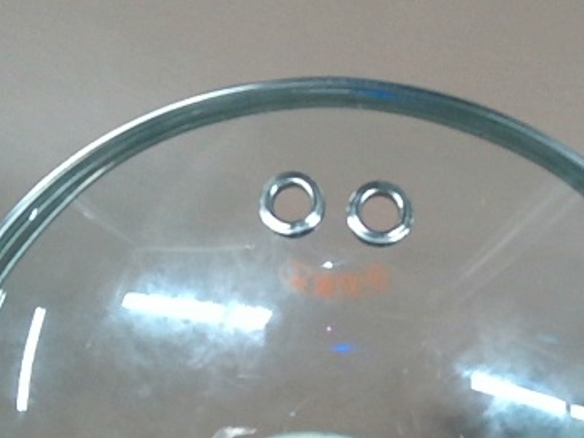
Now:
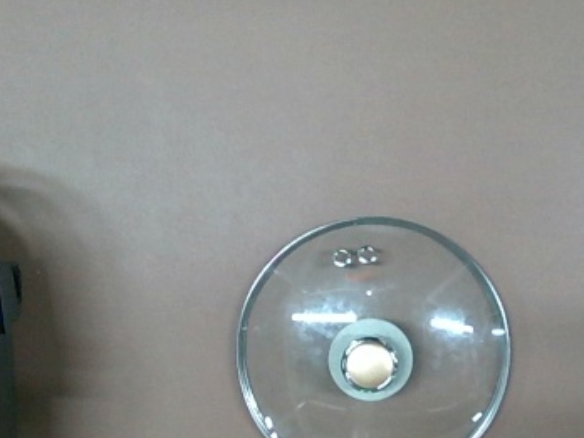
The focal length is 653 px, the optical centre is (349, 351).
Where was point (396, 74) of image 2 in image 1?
[52, 6]
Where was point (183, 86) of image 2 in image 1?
out of view
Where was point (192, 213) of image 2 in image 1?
out of view
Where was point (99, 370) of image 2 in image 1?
out of view
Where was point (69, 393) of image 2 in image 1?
out of view
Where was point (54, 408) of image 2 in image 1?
out of view
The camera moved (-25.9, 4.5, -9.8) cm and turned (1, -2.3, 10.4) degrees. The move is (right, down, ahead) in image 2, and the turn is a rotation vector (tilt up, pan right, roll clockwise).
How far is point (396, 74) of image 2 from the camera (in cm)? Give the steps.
Match in image 1: (52, 6)
Lens distortion: small
With the camera's turn undone = (52, 6) rotated by (-1, 2.3, -10.4) degrees = (31, 82)
Shift in x = 31 - 396 = -365 px
Pixels from centre = 31 - 349 = -318 px
Depth = (focal length * move right - pixels from centre * move ahead) / shift = (653 * (-25.9) - (-318) * (-9.8)) / (-365) = (-16912.7 - 3116.4) / (-365) = -20029.1 / (-365) = 54.9 cm
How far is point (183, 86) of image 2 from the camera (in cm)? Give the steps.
Match in image 1: out of view, so can't triangulate
Estimated depth ≈ 55.1 cm
